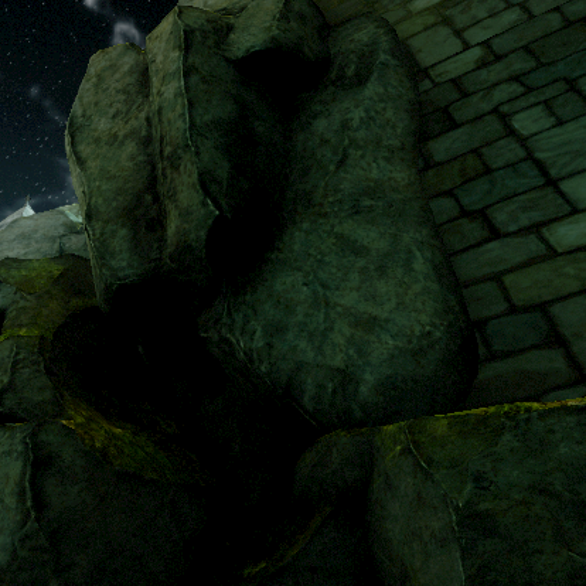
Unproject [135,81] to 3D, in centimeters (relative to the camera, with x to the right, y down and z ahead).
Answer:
(-276, -368, 752)

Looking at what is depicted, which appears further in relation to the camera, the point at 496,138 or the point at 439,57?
the point at 439,57

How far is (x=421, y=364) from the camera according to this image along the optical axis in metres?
4.85

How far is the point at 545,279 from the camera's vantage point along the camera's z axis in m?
5.07

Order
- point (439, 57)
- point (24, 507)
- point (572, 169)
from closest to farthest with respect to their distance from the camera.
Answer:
point (24, 507) < point (572, 169) < point (439, 57)

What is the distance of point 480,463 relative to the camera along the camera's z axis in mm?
2937

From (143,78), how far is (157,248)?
11.6 feet

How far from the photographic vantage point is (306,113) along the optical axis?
23.1ft

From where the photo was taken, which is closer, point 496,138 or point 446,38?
point 496,138

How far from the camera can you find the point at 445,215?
227 inches

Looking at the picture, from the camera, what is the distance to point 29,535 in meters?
4.12

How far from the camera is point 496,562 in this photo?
2.63 m

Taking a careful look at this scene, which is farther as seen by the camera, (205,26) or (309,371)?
(205,26)

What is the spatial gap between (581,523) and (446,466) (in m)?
0.69

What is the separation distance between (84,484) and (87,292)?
14.3 ft

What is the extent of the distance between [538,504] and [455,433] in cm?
61

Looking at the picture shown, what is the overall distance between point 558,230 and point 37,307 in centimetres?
735

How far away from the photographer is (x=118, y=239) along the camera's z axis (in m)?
6.04

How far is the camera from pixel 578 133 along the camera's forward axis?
569 cm

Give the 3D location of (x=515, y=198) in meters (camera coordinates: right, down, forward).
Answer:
(2.55, -1.10, 5.57)

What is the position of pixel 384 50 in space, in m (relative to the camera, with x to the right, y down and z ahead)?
(1.38, -3.79, 7.18)

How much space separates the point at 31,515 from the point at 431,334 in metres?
4.39

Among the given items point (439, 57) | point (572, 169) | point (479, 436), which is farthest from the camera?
point (439, 57)
